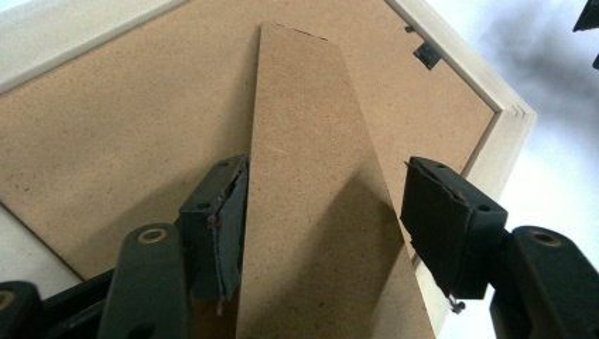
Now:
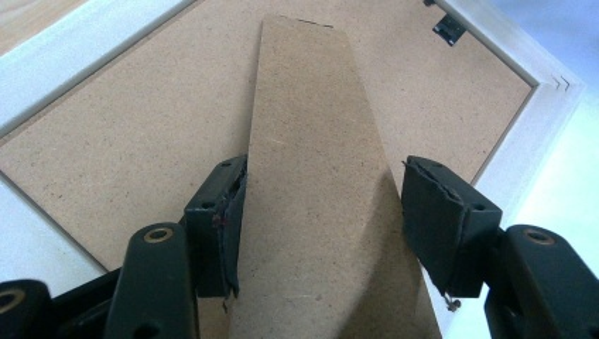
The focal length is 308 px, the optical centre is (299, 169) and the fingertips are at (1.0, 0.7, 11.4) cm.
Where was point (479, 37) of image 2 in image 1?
[452, 65]
